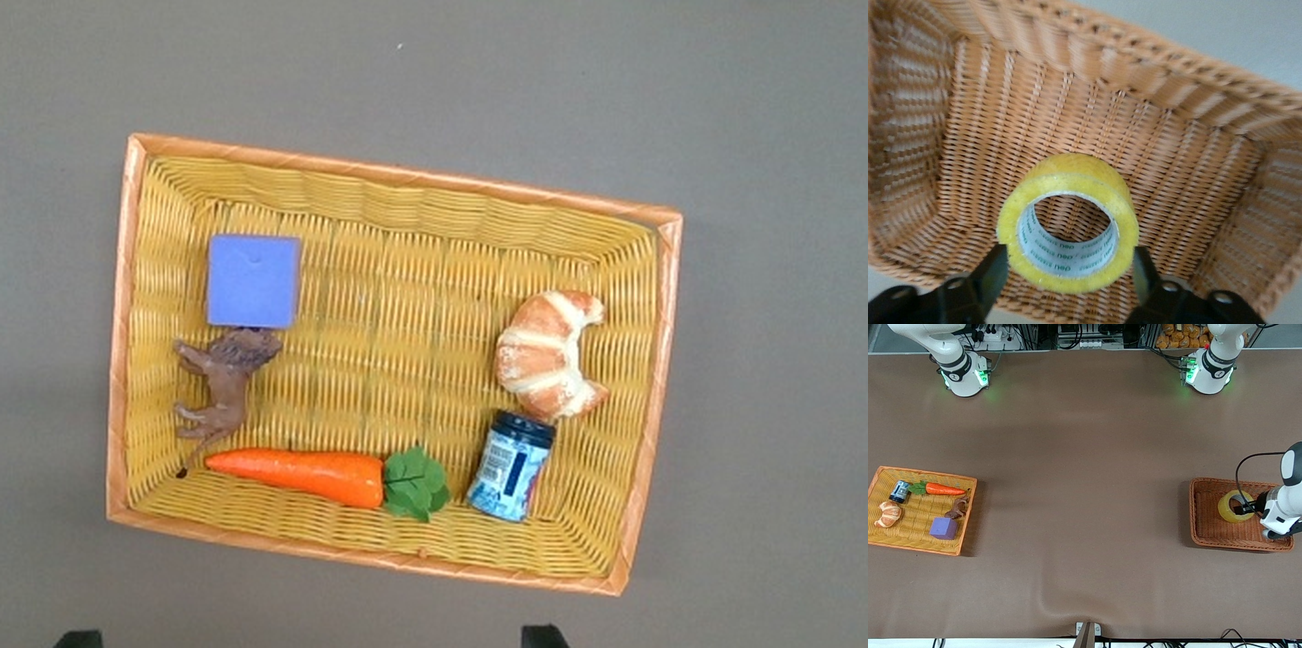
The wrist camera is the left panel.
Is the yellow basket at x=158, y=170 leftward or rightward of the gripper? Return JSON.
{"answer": "left"}
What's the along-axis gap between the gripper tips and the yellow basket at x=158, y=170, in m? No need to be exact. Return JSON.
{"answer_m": 0.35}
